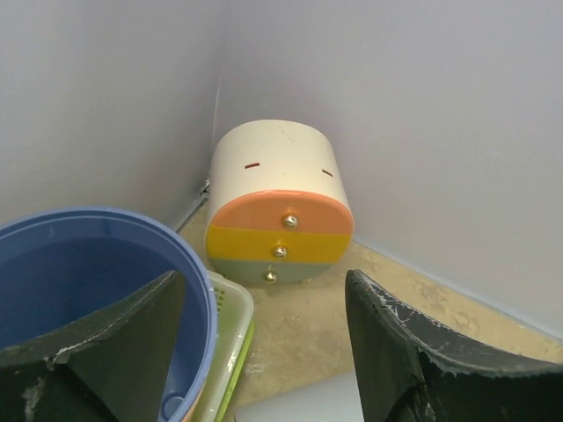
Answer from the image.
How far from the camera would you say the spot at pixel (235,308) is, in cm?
around 56.3 centimeters

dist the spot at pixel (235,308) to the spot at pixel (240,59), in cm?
around 42.8 centimeters

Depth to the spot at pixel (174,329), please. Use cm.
around 13.2 centimeters

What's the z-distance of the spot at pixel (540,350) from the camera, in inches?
around 28.8 inches

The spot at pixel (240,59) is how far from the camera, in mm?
around 674 millimeters

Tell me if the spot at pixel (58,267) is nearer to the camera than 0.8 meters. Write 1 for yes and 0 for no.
1

